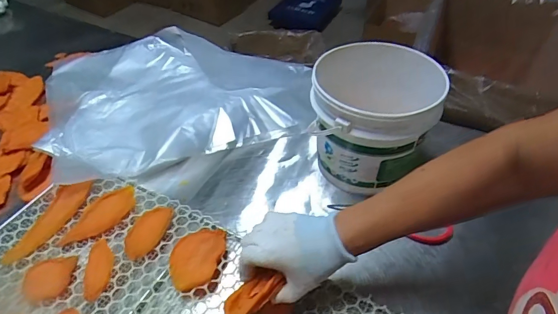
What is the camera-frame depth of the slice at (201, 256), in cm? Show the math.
Opposite edges: (209, 228), (179, 291)
Real span across the line of sight ~ 9.6 cm
Span in the image = sqrt((209 - 179)**2 + (291 - 228)**2) = 70 px
Focal length ~ 390 px
Depth = focal length * real span / span in the image = 390 * 9.6 / 70 = 53.5 cm
